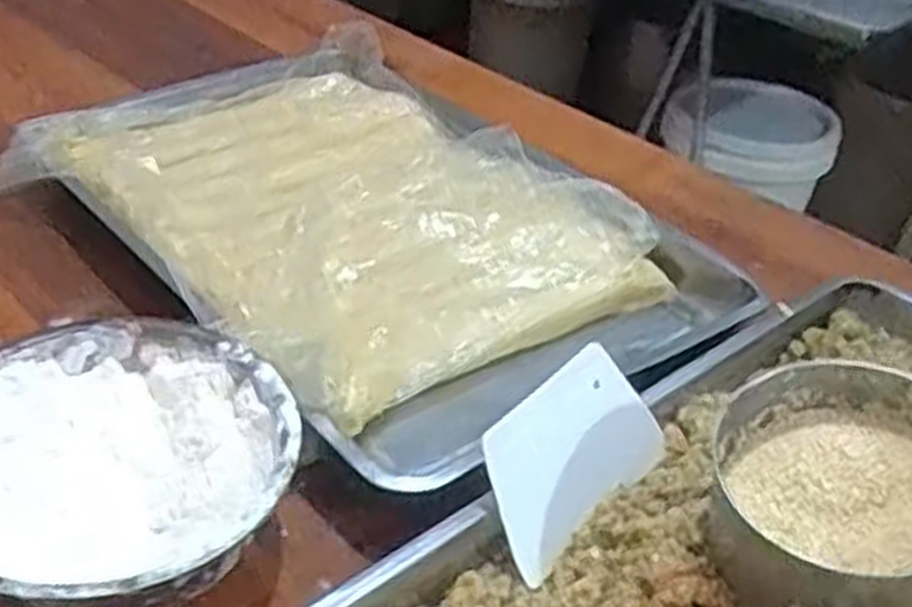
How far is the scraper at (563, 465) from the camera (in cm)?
63.0
